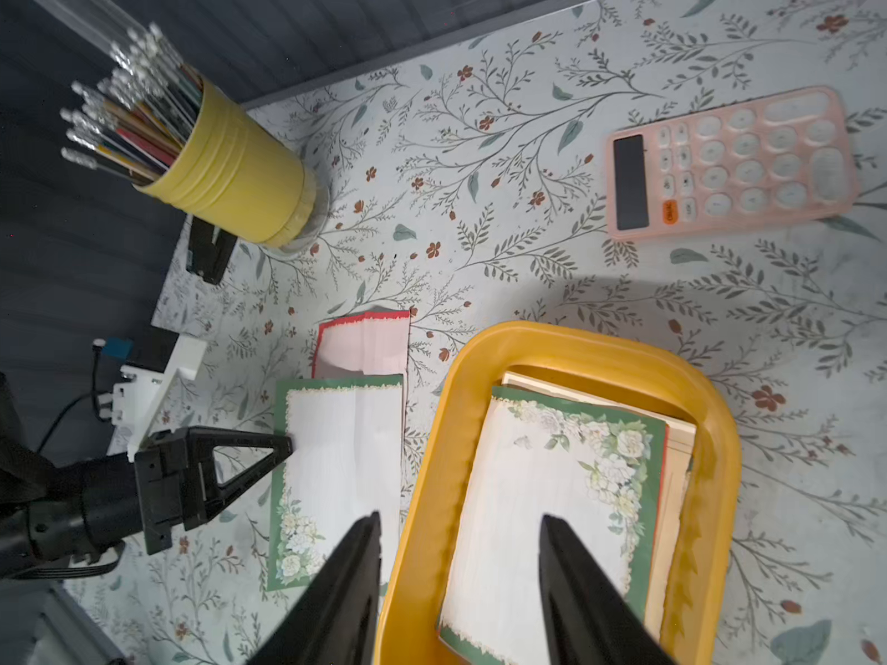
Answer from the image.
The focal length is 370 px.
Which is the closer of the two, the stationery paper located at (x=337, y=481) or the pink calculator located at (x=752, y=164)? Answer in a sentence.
Of the stationery paper located at (x=337, y=481) and the pink calculator located at (x=752, y=164), the lower depth value goes to the pink calculator.
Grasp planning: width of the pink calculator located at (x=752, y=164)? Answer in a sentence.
The real-world width of the pink calculator located at (x=752, y=164) is close to 8.9 cm.
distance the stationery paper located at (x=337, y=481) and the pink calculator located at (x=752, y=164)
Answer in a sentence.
A straight line from the stationery paper located at (x=337, y=481) to the pink calculator located at (x=752, y=164) would be 40.6 cm long.
